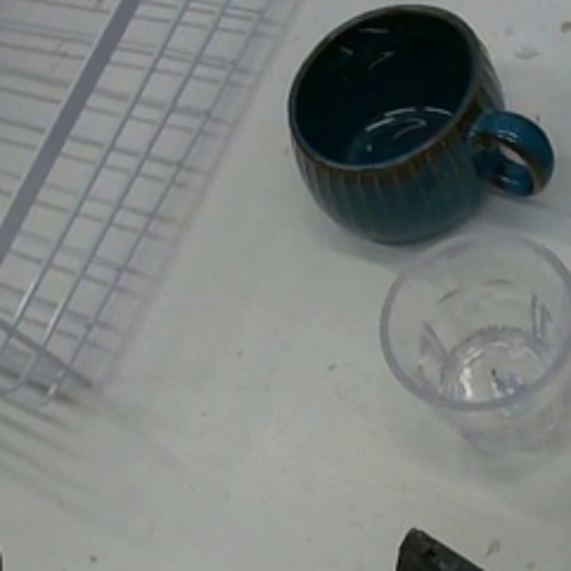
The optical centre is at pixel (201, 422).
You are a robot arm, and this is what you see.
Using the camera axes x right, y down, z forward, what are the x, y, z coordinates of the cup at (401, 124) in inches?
(3.4, -5.1, 15.9)
